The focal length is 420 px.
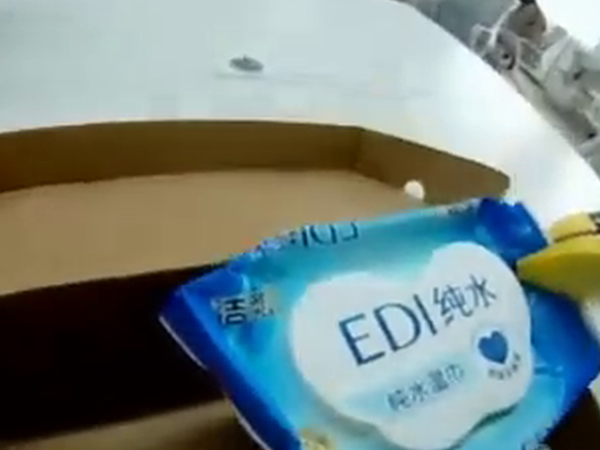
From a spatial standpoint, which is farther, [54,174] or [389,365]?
[54,174]

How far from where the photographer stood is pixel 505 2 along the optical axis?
2452 millimetres

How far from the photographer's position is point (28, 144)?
233mm

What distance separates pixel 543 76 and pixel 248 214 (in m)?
4.560

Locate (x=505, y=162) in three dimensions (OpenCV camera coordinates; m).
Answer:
(0.290, -0.094, 0.546)

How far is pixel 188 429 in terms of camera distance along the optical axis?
0.193 m

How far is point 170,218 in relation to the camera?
8.09 inches

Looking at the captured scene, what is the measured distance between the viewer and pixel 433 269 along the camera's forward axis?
165mm

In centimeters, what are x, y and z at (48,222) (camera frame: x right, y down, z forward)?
(-12.8, -0.4, 18.9)

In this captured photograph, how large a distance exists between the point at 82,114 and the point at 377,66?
449 millimetres

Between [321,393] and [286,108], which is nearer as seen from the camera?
[321,393]

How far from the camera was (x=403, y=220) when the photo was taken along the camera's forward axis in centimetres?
17.1

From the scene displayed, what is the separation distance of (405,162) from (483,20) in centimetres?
287.1

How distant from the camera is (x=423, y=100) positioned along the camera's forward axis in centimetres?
58.5

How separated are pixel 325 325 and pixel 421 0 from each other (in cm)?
324.2

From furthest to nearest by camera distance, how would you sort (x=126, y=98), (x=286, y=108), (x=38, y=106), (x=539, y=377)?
1. (x=286, y=108)
2. (x=126, y=98)
3. (x=38, y=106)
4. (x=539, y=377)

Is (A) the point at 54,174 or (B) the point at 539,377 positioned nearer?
(B) the point at 539,377

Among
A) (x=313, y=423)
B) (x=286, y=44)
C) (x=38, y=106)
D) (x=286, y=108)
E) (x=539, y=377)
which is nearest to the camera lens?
(x=313, y=423)

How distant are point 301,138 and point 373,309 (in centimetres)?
21.4

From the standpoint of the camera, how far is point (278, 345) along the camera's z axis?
12.9 centimetres

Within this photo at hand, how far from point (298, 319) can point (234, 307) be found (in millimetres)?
22

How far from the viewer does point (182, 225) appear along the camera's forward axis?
19.5 centimetres

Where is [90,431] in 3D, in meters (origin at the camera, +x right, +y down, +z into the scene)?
(-0.105, 0.100, 0.173)
